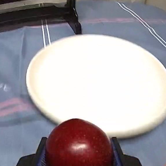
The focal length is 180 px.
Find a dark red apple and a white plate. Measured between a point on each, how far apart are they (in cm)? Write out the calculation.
Dark red apple: at (80, 151), depth ≈ 8.9 cm
White plate: at (99, 85), depth ≈ 31.5 cm
Difference in the image plane ≈ 5.8 cm
Depth difference = 31.5 − 8.9 = 22.6 cm
Total distance = √(difference in the image plane² + depth difference²) = √(5.8² + 22.6²) = 23.3 cm
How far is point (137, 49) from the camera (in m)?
0.363
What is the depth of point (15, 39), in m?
0.427
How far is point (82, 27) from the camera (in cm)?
49.0
